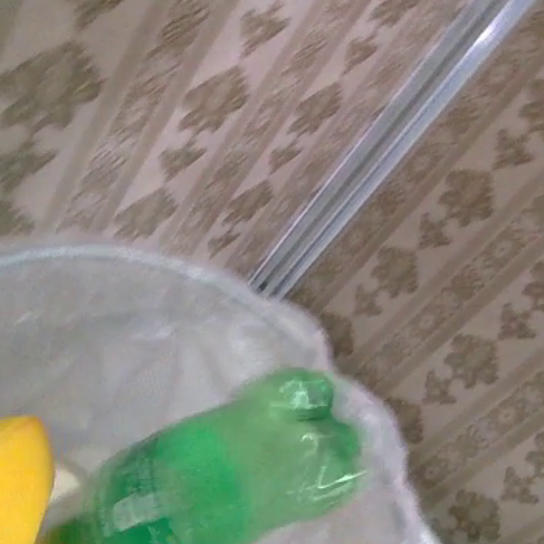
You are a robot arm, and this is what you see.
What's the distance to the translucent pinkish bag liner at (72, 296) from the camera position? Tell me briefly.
It's about 0.32 metres away.

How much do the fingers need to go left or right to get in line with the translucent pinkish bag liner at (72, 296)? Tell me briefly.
0.14 metres to the left or so.

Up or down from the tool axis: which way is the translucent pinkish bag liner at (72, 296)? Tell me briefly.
Move down.

